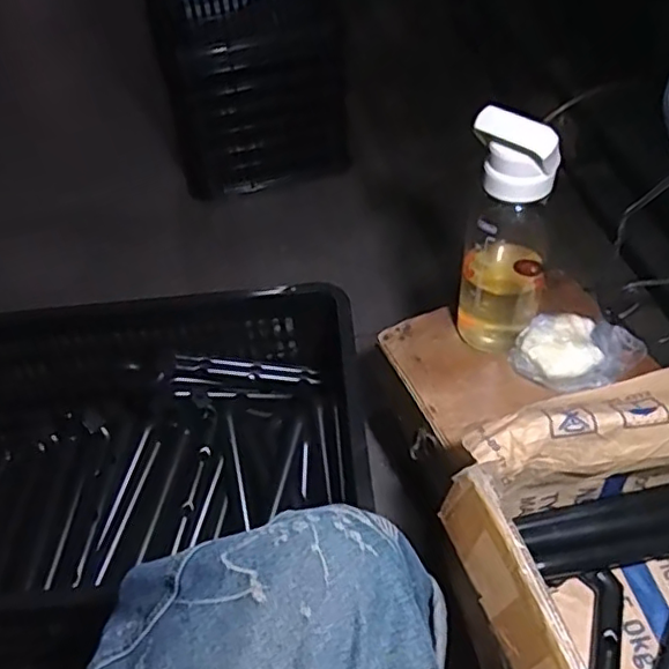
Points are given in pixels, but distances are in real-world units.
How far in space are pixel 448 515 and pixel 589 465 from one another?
13.5 centimetres

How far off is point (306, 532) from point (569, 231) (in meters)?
1.014

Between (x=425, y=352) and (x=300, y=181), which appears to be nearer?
(x=425, y=352)

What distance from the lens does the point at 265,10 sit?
1194 millimetres

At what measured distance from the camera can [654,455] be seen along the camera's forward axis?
0.585m

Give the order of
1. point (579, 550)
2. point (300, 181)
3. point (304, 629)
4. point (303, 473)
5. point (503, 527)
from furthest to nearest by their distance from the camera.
point (300, 181) → point (303, 473) → point (579, 550) → point (503, 527) → point (304, 629)

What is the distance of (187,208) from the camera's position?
147.4 cm

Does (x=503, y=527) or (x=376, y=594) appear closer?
(x=376, y=594)

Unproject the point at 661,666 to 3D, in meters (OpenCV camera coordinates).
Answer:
(0.275, 0.279, 0.562)

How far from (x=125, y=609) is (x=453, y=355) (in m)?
0.465

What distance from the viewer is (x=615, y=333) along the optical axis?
755 mm

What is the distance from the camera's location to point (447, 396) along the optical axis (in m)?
0.743

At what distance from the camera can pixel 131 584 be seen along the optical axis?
0.476 m

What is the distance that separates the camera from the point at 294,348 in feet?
2.763

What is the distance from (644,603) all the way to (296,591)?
0.371 m

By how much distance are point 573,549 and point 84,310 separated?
0.588 m

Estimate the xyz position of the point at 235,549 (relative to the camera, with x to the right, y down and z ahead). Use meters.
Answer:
(-0.064, 0.139, 0.430)

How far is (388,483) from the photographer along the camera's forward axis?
0.940 metres

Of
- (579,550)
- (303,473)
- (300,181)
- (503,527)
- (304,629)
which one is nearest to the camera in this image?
(304,629)

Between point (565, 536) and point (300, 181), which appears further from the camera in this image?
point (300, 181)

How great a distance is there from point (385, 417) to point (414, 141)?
24.27 inches

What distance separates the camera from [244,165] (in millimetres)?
1363

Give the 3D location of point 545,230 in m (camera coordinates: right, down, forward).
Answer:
(0.400, -0.196, 1.283)
